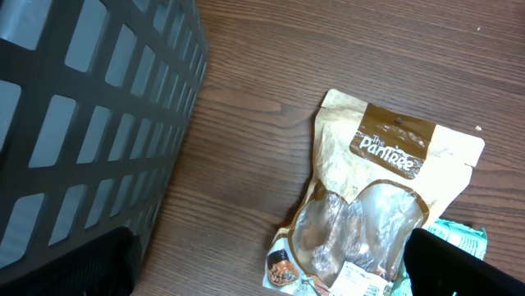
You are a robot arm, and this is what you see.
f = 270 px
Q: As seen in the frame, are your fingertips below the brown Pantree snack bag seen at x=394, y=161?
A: Yes.
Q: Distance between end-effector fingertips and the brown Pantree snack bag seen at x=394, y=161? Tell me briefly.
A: Around 21.2 centimeters to the brown Pantree snack bag.
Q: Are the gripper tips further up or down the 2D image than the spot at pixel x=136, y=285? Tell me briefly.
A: In the 2D image, the gripper tips appear further up.
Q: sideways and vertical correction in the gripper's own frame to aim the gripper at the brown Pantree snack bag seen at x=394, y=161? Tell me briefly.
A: The gripper should go 13.0 centimeters right and 5.4 centimeters down.
